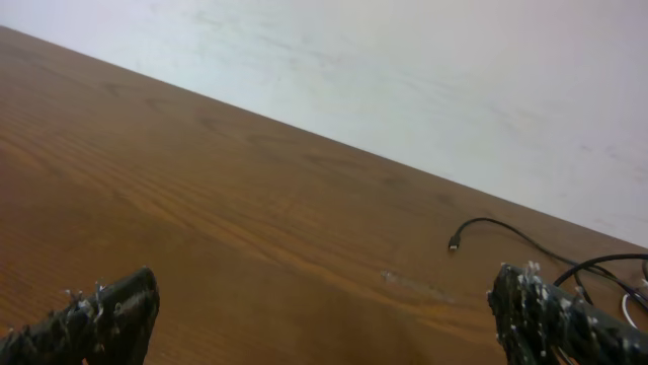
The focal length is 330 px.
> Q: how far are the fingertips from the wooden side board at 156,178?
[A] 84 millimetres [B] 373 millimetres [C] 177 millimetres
[B]
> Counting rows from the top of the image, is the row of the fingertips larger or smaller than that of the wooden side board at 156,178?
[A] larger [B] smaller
[A]
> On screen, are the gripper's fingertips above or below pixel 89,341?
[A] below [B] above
[B]
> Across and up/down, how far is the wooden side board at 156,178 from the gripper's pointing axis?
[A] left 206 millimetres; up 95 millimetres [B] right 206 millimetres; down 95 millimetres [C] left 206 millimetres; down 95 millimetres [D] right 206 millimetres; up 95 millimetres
[C]
